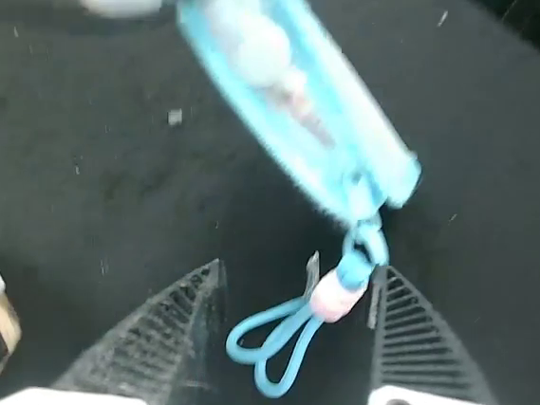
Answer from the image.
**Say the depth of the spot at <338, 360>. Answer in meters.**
0.246 meters

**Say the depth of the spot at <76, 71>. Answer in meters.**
0.300 meters

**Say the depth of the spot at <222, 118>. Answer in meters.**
0.302 meters

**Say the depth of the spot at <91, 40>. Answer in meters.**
0.314 meters

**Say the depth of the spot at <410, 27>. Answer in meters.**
0.369 meters

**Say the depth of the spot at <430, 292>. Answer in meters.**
0.273 meters

